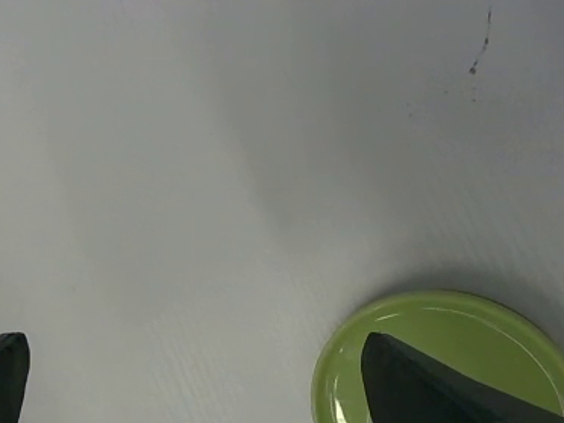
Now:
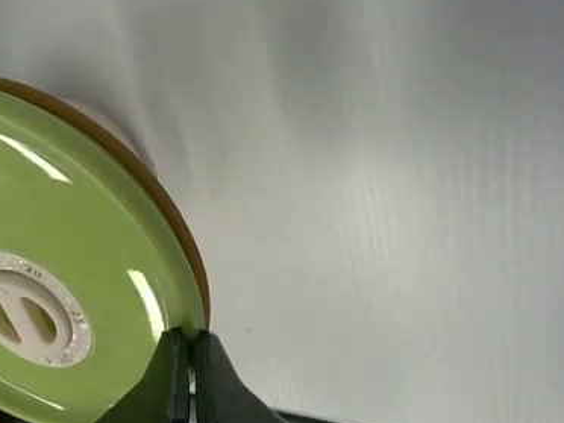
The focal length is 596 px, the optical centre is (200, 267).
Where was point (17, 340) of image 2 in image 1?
out of view
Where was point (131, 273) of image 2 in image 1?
out of view
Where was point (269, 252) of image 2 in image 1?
out of view
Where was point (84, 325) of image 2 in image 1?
out of view
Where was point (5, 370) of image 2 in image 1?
out of view
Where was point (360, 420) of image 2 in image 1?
out of view
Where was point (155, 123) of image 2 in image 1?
out of view
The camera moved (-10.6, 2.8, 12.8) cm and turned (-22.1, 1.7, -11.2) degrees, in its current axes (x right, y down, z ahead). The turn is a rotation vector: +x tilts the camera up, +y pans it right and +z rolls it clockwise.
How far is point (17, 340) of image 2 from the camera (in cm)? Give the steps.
In image 1: out of view, so can't triangulate
Estimated depth ≈ 17.7 cm
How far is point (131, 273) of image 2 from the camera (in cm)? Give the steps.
In image 1: out of view, so can't triangulate
Estimated depth ≈ 14.3 cm
